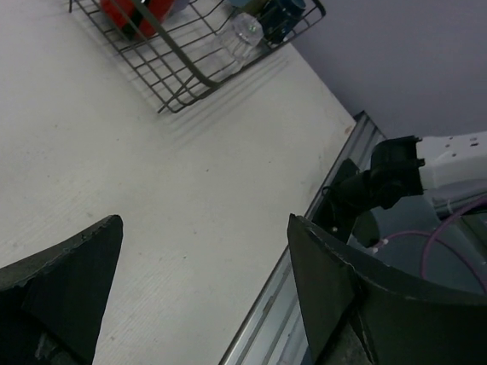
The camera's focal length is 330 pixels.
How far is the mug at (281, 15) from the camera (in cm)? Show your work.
True size ≈ 6.4 cm
Endpoints: (267, 3), (293, 26)
Apparent size = √((293 - 267)² + (26 - 3)²) = 35 px
Depth = focal length × true size / apparent size = 330 × 6.4 / 35 = 60.3 cm
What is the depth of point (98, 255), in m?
0.122
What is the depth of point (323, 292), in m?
0.102
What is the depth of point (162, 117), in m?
0.449
